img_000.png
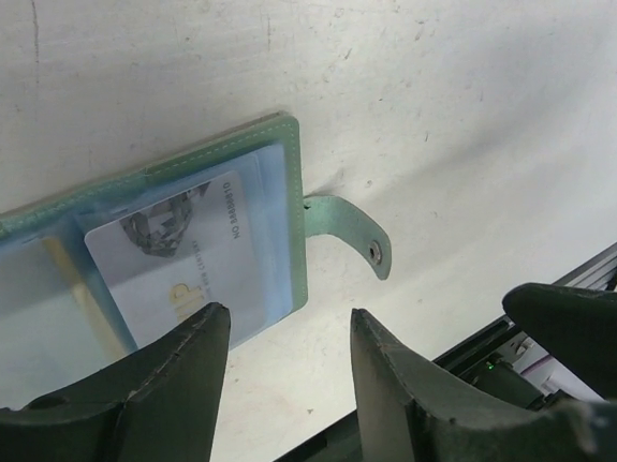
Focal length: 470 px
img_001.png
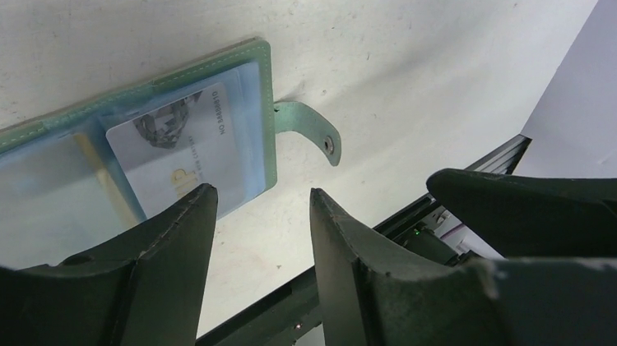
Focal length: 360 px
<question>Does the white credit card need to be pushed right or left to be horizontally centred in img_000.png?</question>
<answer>right</answer>
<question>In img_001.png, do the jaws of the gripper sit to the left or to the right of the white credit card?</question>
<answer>right</answer>
